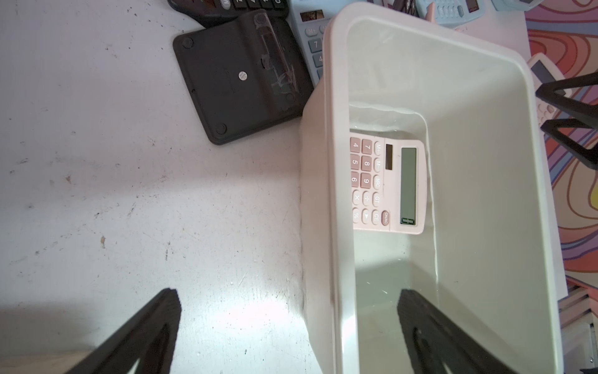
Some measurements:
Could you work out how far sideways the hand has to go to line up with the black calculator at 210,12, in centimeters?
9.7 cm to the left
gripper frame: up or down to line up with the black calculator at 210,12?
up
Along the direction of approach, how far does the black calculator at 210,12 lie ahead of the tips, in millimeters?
218 mm
